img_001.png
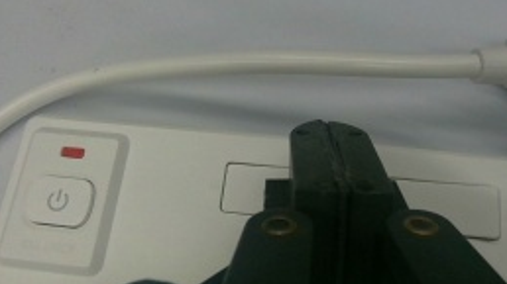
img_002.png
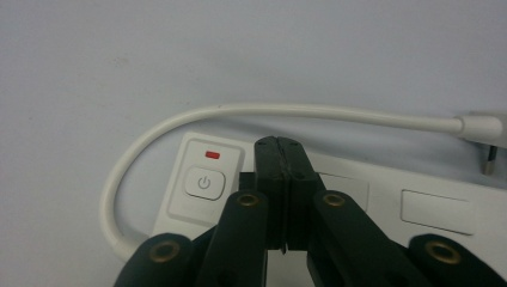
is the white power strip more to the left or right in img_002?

right

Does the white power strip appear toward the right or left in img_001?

left

